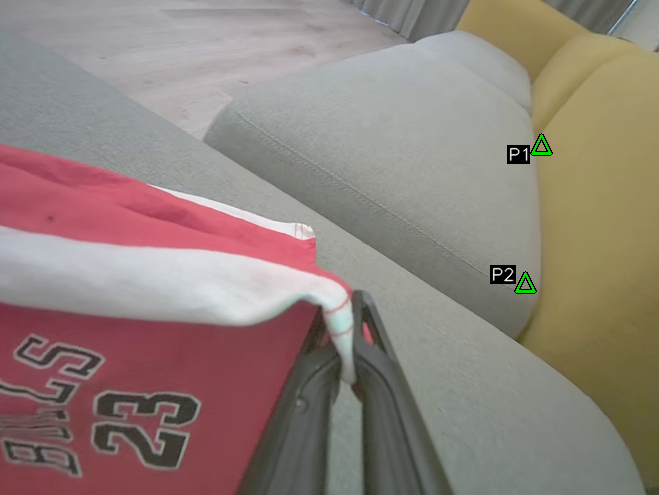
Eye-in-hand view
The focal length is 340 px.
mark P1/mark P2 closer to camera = mark P2
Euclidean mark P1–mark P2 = 841 mm
